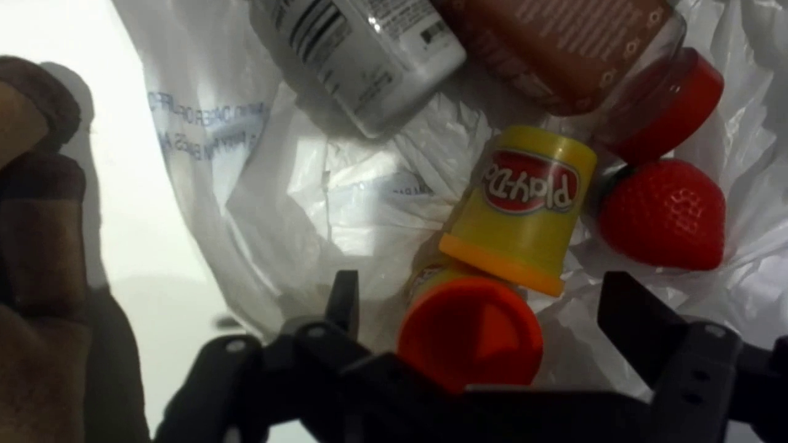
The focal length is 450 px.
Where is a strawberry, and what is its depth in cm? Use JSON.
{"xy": [665, 215], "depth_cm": 17.0}
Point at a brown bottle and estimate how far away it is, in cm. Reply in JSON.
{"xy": [554, 55], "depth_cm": 15.0}
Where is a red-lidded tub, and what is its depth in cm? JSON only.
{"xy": [470, 336], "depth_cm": 15.9}
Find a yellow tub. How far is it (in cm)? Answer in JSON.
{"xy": [524, 209], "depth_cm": 16.3}
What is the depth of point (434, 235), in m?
0.199
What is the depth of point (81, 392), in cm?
18.4
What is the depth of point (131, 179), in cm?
19.4
